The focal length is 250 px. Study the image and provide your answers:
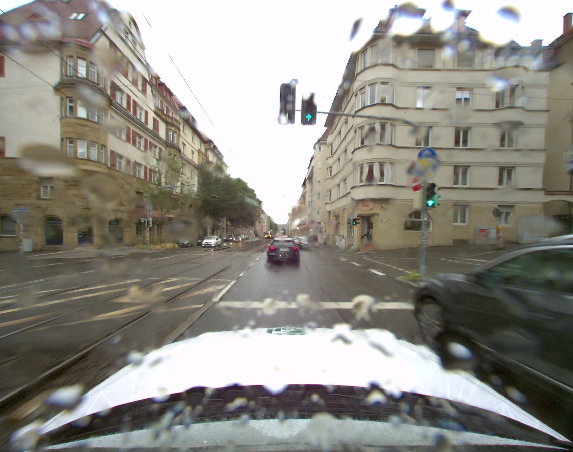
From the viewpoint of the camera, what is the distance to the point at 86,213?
2071 cm

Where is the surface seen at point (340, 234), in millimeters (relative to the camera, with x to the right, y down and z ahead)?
(6170, 1024, 27959)

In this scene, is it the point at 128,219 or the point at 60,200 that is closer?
the point at 60,200

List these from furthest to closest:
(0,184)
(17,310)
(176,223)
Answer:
(176,223), (0,184), (17,310)

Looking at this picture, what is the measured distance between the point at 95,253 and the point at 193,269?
571 inches

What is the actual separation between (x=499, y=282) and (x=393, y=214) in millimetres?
19431

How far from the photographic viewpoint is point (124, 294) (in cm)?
594

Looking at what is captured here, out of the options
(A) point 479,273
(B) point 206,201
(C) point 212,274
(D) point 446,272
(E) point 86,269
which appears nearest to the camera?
(A) point 479,273

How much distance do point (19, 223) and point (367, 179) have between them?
29.2m

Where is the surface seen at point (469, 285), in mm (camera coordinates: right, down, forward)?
(1994, 644, 2703)

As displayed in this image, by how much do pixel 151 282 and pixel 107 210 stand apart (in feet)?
65.6

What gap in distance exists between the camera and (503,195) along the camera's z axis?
20773 millimetres

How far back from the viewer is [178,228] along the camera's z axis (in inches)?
1502

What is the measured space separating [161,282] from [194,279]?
3.33 feet

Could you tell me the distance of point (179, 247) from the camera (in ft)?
89.9

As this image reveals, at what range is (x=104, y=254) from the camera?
1850 centimetres

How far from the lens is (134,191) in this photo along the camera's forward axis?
24.2m

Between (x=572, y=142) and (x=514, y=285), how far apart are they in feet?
19.0

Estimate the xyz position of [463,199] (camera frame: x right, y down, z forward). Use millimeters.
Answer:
(14669, -2163, 20747)

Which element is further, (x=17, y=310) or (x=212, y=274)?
(x=212, y=274)

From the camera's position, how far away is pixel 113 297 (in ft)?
18.7

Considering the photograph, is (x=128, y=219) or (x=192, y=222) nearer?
(x=128, y=219)

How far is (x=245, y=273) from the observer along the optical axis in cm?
960
